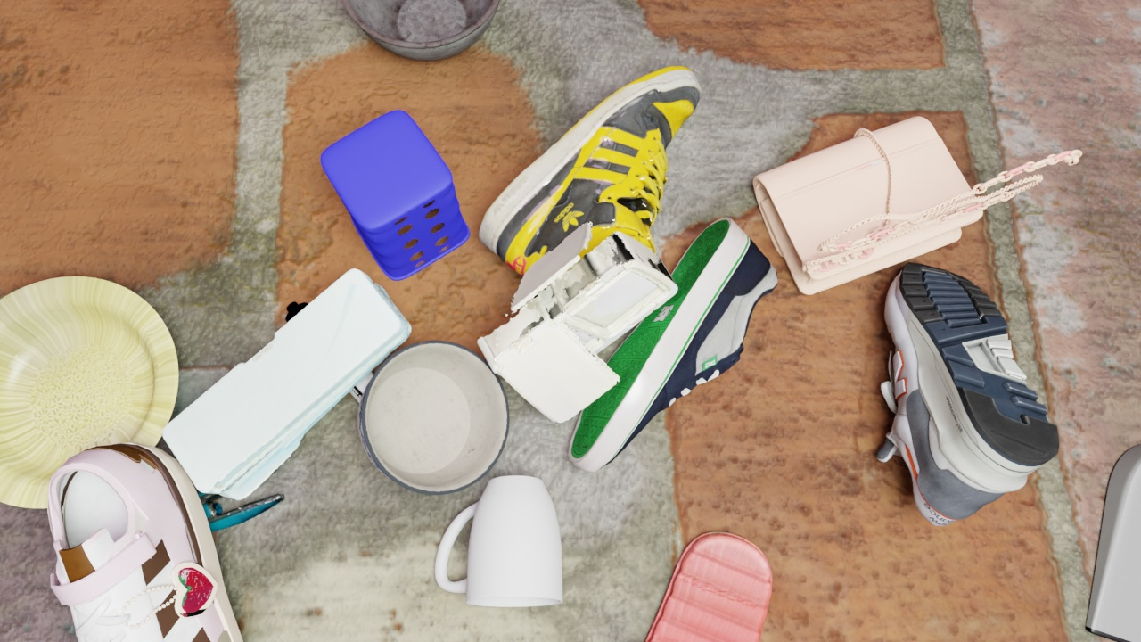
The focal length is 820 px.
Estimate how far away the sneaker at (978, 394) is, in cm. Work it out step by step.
Edge pixels: (940, 269), (940, 525)
True size across the line of sight ≈ 20.2 cm
Size in the image = 525 − 269 = 256 px
Distance from the camera = focal length × true size ÷ size in the image = 820 × 20.2 ÷ 256 = 64.7 cm
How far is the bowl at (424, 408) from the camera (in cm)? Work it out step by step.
Edge pixels: (433, 341), (433, 493)
True size across the line of sight ≈ 11.9 cm
Size in the image = 493 − 341 = 152 px
Distance from the camera = focal length × true size ÷ size in the image = 820 × 11.9 ÷ 152 = 64.2 cm
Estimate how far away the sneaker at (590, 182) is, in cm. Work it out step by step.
Edge pixels: (501, 260), (698, 81)
True size across the line of sight ≈ 22.4 cm
Size in the image = √((698 − 501)² + (260 − 81)²) = 266 px
Distance from the camera = focal length × true size ÷ size in the image = 820 × 22.4 ÷ 266 = 69.1 cm
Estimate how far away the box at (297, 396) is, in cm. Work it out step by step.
Edge pixels: (188, 476), (393, 302)
True size across the line of sight ≈ 20.6 cm
Size in the image = √((393 − 188)² + (476 − 302)²) = 269 px
Distance from the camera = focal length × true size ÷ size in the image = 820 × 20.6 ÷ 269 = 62.8 cm
